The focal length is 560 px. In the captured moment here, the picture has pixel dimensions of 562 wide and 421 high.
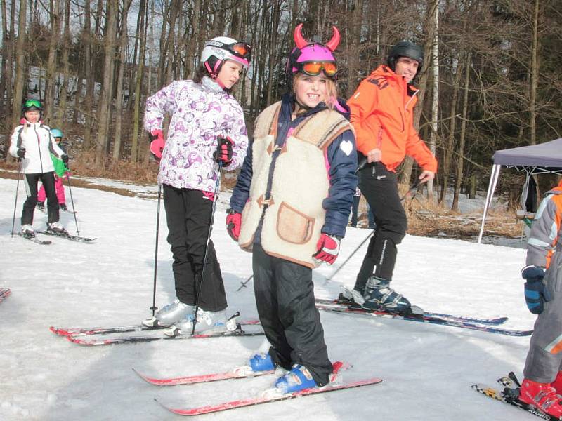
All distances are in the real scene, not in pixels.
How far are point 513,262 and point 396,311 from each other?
4.32 metres

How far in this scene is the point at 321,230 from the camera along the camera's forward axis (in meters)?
2.61

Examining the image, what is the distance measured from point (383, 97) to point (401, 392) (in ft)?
7.25

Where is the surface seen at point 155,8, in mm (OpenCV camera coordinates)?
(-6565, -10610, 29062)

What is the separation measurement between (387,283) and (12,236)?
5.20m

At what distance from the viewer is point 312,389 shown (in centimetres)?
266

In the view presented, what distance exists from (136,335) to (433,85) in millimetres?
17920

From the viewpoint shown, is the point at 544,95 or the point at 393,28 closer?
the point at 393,28

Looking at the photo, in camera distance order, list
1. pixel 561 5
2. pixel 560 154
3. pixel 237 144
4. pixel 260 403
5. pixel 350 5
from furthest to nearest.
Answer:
pixel 350 5 > pixel 561 5 > pixel 560 154 > pixel 237 144 > pixel 260 403

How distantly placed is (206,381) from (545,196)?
1877mm

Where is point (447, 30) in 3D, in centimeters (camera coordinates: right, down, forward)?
(466, -503, 1550)

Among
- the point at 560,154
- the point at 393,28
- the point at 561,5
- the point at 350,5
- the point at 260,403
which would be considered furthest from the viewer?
the point at 350,5

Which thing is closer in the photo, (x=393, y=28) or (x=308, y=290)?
(x=308, y=290)

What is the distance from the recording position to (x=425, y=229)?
13758 millimetres

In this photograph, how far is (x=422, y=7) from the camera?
51.4ft

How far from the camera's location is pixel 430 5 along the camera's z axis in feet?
50.8

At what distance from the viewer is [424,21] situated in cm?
1552

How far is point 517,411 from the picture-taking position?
8.80 ft

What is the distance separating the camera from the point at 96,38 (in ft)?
71.3

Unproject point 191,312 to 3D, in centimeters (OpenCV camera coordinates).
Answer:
(-60, 69, 374)

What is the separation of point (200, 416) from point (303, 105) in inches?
59.9

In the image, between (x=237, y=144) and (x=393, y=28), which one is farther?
(x=393, y=28)

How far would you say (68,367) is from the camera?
289 centimetres
